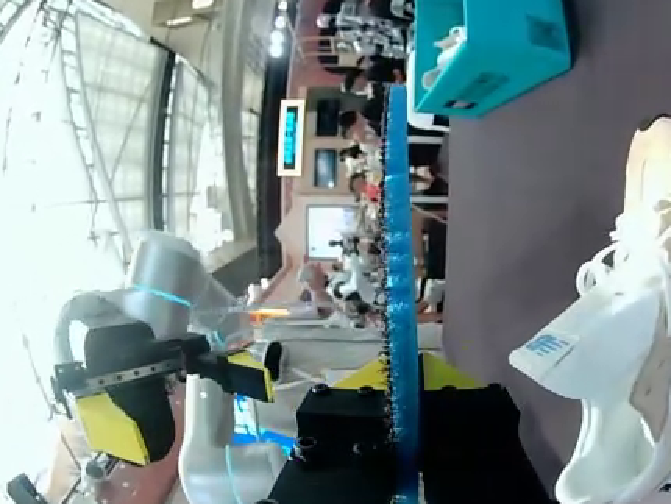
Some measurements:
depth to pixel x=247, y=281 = 7016 millimeters
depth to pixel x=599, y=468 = 135 millimeters
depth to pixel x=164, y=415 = 206 millimeters
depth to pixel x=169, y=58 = 5098 millimeters
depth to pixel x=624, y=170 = 210 millimeters
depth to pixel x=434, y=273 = 2736 millimeters
